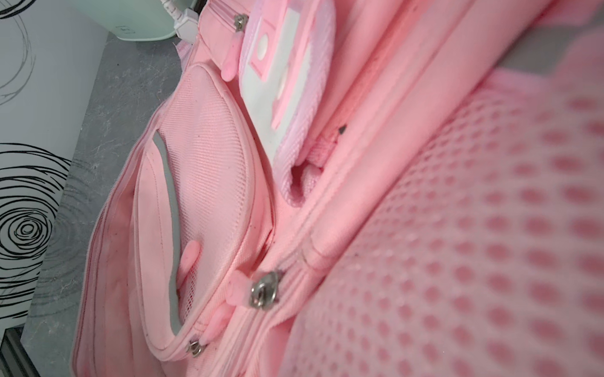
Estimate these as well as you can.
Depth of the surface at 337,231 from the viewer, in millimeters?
Estimated at 78mm.
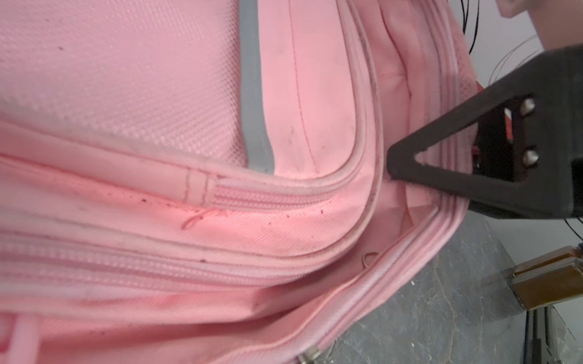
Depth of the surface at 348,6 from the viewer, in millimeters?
Estimated at 176mm.
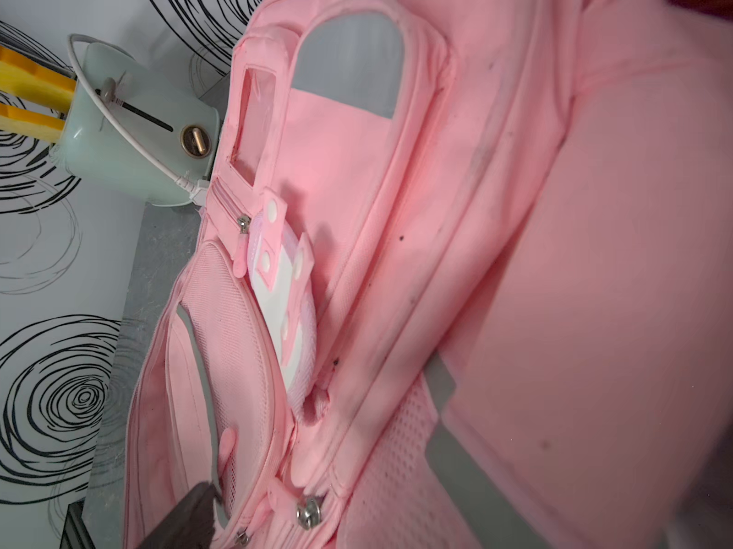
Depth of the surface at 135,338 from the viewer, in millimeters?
Estimated at 483mm.
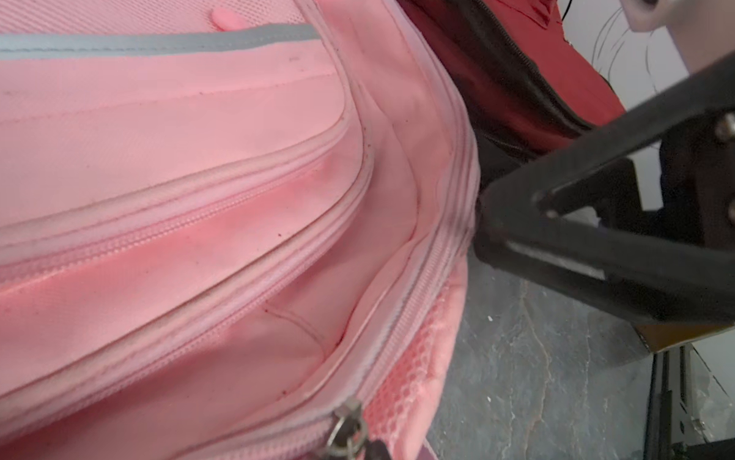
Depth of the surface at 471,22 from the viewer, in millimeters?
Estimated at 246mm.
